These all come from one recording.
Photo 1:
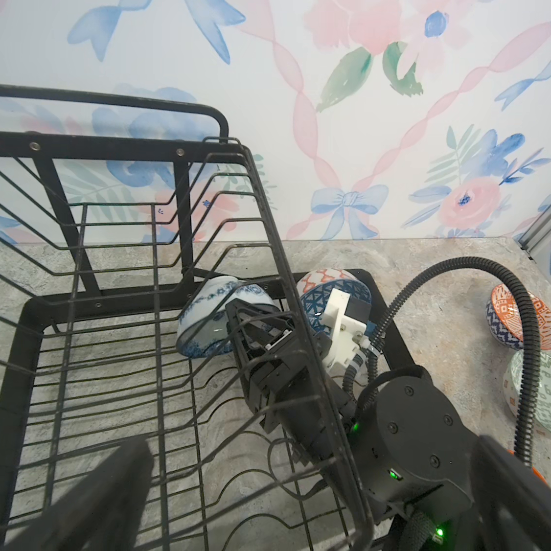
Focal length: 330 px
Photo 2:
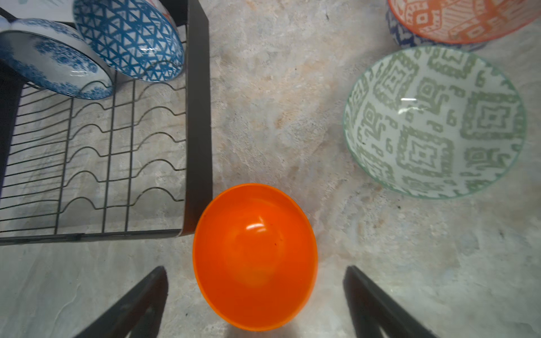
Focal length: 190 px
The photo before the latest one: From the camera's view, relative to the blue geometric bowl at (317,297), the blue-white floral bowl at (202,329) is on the left.
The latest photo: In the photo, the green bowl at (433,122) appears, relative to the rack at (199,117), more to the right.
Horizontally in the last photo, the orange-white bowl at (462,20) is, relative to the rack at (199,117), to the right.
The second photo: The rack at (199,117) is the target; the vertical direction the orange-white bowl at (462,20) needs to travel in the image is down.
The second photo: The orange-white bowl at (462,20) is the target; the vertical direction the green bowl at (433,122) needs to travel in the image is up.
